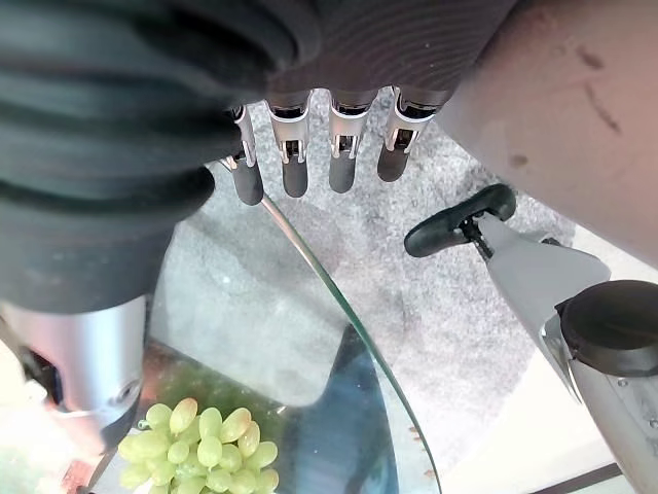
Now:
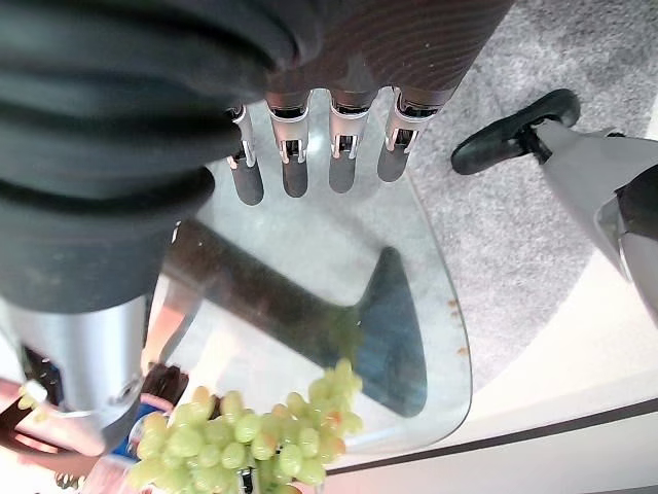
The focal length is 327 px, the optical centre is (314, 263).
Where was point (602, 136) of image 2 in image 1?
[537, 241]
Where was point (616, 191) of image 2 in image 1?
[556, 307]
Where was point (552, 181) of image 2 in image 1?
[497, 279]
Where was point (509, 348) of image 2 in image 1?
[479, 420]
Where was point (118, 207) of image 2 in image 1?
on the gripper
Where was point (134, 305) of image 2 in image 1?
on the gripper
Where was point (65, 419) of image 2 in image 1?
on the gripper
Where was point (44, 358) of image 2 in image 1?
on the gripper
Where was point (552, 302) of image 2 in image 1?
[514, 373]
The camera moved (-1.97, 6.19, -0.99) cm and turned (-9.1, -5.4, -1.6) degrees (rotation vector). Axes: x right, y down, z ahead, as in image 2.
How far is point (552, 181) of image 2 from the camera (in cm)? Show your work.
Match in image 1: (497, 279)
Lens distortion: small
Without the rotation = (497, 279) rotated by (9.1, 5.4, 1.6) degrees = (541, 232)
Shift in y = 232 − 181 = 51 px
Pixels from centre = 232 − 263 = -31 px
Depth = (focal length × move down − pixels from centre × move ahead) ÷ shift = (327 × 6.19 − (-31) × (-0.99)) ÷ 51 = (2024.13 − 30.69) ÷ 51 = 1993.44 ÷ 51 = 39.1 cm
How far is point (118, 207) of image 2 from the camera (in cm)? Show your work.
Match in image 1: it moves with the camera, so can't triangulate
Depth ≈ 5.3 cm
